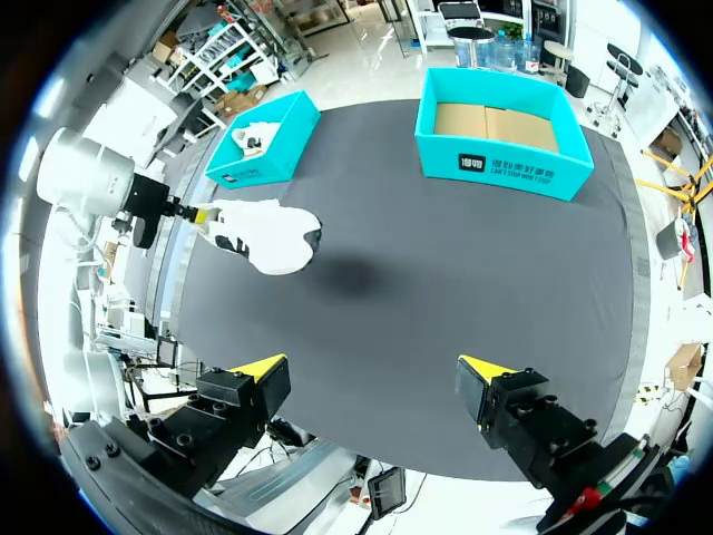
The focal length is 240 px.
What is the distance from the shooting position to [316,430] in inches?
18.00

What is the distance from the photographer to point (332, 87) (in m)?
1.98

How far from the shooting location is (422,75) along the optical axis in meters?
1.64

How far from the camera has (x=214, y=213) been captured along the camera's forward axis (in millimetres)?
345

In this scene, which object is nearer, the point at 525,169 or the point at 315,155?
the point at 525,169

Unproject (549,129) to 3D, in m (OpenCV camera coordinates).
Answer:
(0.493, -0.406, 0.423)

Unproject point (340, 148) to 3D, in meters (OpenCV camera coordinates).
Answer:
(-0.100, -0.368, 0.612)

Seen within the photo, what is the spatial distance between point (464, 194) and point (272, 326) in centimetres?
56.1

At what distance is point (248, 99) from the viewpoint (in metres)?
2.33

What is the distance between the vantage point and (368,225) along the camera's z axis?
1.726 feet

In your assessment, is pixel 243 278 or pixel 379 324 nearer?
pixel 379 324

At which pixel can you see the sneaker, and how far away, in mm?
(269,234), 306 mm

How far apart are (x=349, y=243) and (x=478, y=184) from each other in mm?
328

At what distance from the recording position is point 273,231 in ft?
1.00

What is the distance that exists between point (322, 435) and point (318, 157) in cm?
75.7

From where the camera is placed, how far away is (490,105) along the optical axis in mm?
482

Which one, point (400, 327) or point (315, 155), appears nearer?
point (400, 327)

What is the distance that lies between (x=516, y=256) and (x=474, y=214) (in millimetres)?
127
